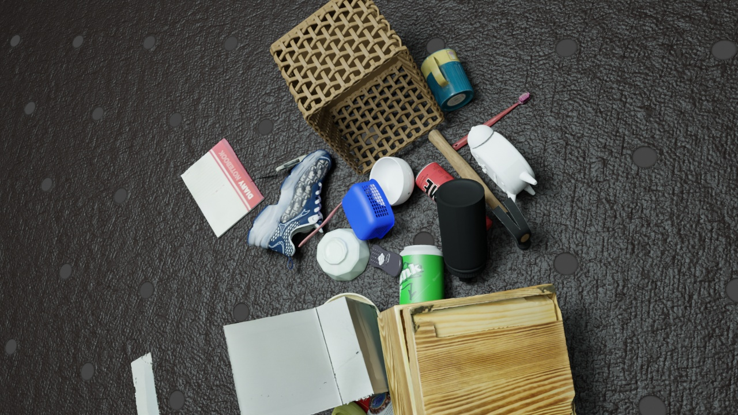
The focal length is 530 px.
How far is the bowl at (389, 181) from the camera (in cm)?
111.5
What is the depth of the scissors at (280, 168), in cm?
122.5
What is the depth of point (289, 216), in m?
1.120
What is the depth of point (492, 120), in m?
1.097
